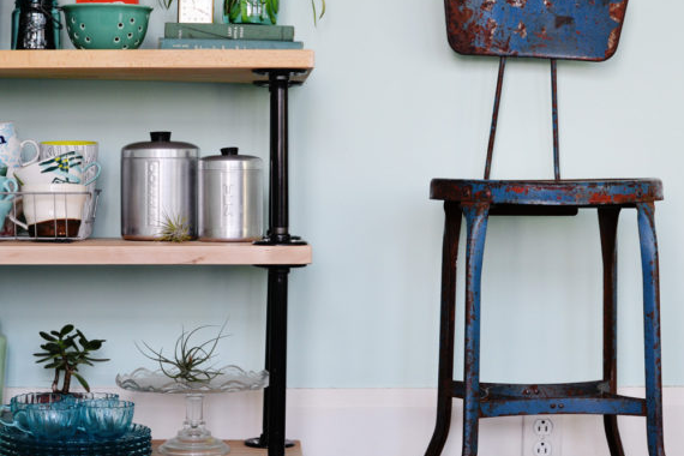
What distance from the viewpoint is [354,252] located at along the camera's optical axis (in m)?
2.26

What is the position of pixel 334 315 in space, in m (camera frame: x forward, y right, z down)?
(2.26, -0.02, 0.18)

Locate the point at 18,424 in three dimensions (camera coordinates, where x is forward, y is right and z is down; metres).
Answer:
(1.94, -0.58, 0.35)

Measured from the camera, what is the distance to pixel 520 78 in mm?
2292

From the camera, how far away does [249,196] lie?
1993 millimetres

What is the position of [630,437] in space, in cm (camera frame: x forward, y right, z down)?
(234, 60, 43)

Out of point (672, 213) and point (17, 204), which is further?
point (672, 213)

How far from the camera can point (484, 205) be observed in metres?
1.92

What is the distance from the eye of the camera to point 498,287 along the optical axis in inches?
91.0

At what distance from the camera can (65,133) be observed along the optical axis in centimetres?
218

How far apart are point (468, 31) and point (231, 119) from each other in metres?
0.51

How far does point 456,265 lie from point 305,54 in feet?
1.87

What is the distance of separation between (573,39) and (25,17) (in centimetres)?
109

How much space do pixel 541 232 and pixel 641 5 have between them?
0.52 metres

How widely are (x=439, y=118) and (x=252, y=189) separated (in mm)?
485

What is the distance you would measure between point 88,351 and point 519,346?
88 centimetres

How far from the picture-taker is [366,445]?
2.26 meters

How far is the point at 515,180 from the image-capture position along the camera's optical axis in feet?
6.87

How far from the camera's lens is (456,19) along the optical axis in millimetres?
2204

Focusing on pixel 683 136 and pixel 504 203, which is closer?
pixel 504 203
